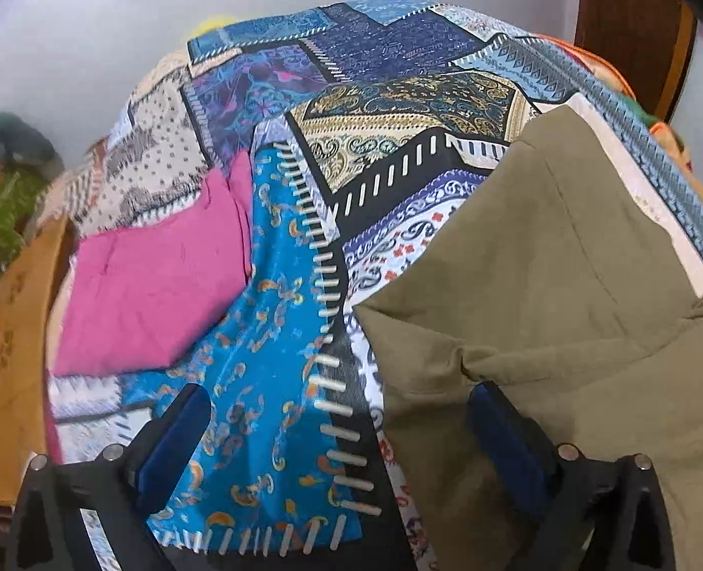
- From the camera's point of view, which is nearer: point (x=358, y=223) or the folded pink cloth seen at (x=149, y=296)? Reply in plain English.
- The nearer one is point (x=358, y=223).
- Estimate the camera's range to point (x=325, y=138). Reply in plain English.
- That's 203 millimetres.
- What is the depth value of point (x=455, y=100)? Reply in plain English.
- Around 199 millimetres.
- What is the Euclidean distance between point (x=511, y=268) and the folded pink cloth seen at (x=149, y=296)? Reply in plain English.
- approx 266 millimetres
